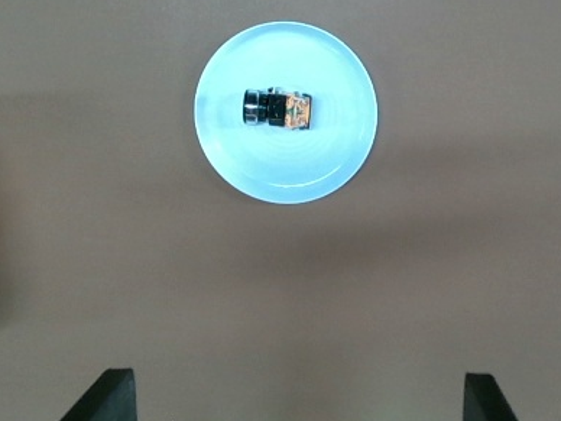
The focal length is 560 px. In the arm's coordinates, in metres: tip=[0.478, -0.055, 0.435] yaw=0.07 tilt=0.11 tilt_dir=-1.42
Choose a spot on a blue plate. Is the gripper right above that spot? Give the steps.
Blue plate: pixel (278, 165)
Going straight down, the gripper lands at: (323, 148)
Offset right in the image ≈ -0.047 m
Offset up in the image ≈ -0.018 m
Image right, in the arm's axes = (cos(yaw), sin(yaw)) = (cos(0.07), sin(0.07)) = (0.998, 0.070)
Image up, in the arm's axes = (-sin(yaw), cos(yaw)) = (-0.070, 0.998)
Move = offset right * image right + offset up * image up = -0.047 * (0.998, 0.070) + (-0.018) * (-0.070, 0.998) = (-0.046, -0.021) m
Target = tip + move = (0.478, -0.055) + (-0.046, -0.021) = (0.432, -0.076) m
Distance to move = sqrt((-0.046)^2 + (-0.021)^2) = 0.051 m
Lined up (within 0.02 m)? 0.051 >= 0.02, so no
